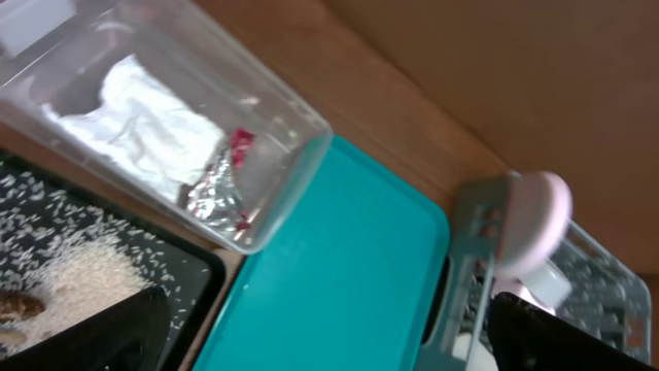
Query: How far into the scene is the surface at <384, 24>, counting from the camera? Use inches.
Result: 22.3 in
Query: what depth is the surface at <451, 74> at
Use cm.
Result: 59.8 cm
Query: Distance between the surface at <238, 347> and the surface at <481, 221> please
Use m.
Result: 0.422 m
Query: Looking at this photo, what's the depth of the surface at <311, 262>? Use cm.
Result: 47.0 cm
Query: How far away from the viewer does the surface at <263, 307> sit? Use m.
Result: 0.427 m
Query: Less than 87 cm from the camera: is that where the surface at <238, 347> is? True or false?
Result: true
